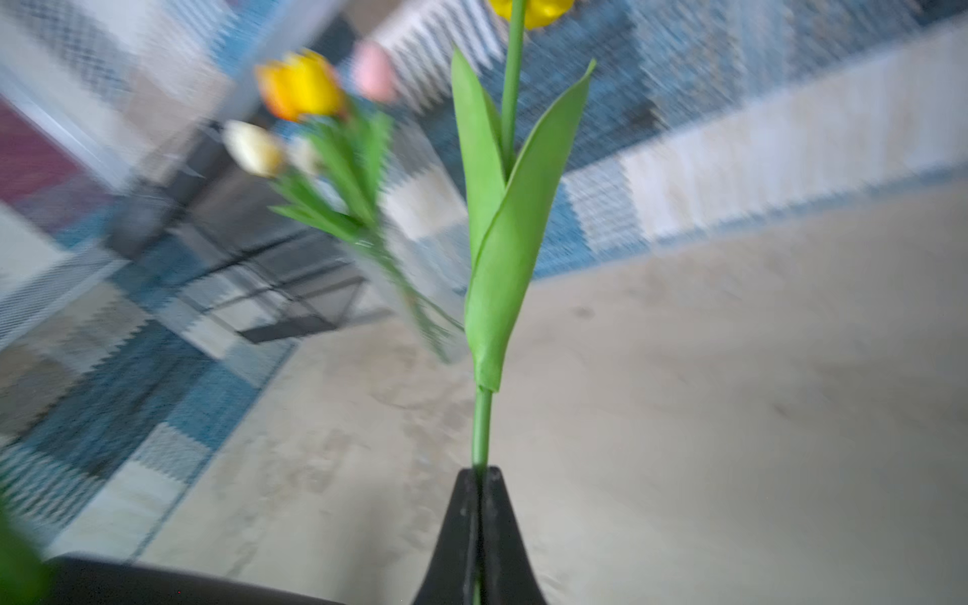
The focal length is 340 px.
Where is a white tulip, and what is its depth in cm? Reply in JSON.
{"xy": [253, 145], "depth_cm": 32.0}
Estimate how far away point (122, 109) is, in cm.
56.0
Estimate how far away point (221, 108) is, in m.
0.503
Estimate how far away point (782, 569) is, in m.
0.193
